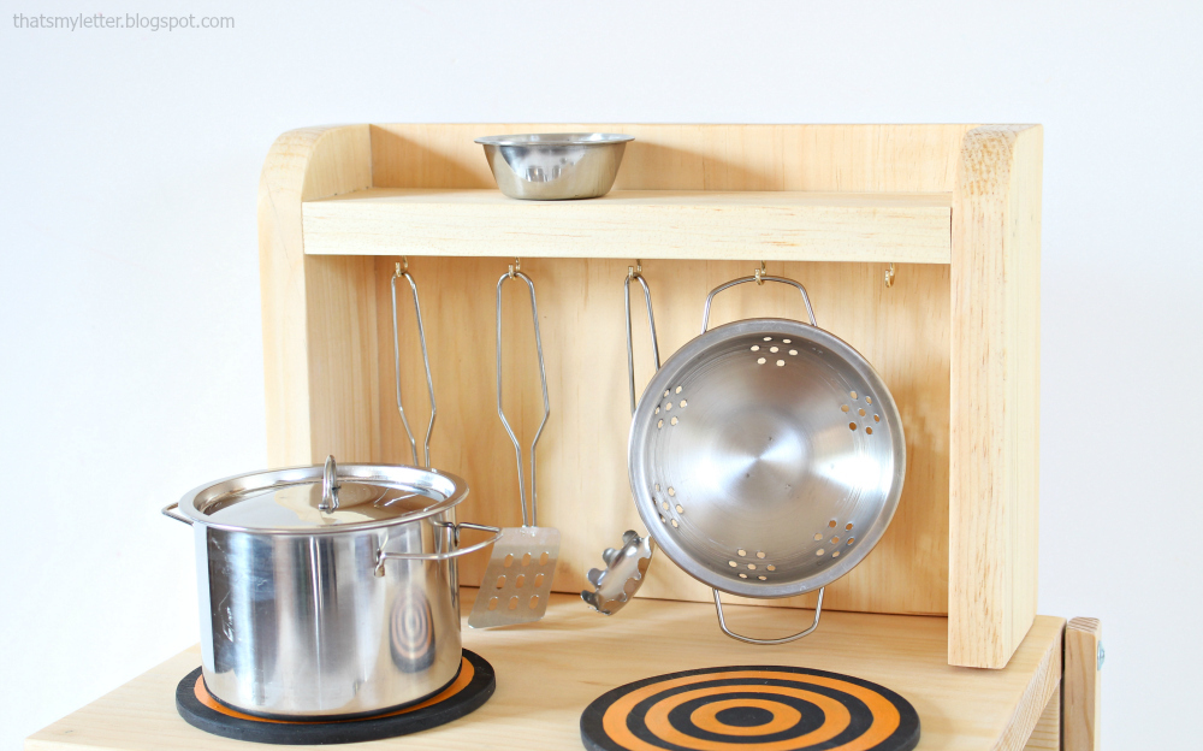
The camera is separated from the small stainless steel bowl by 33.3 in.
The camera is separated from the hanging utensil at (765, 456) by 34.9 in.
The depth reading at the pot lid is 30.7 in.
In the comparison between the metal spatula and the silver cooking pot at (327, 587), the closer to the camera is the silver cooking pot.
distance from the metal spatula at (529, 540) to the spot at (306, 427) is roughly 5.2 in
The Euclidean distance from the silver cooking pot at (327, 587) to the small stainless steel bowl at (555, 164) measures 8.7 in.
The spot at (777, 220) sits 32.1 in from the camera.
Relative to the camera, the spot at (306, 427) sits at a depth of 35.1 in.
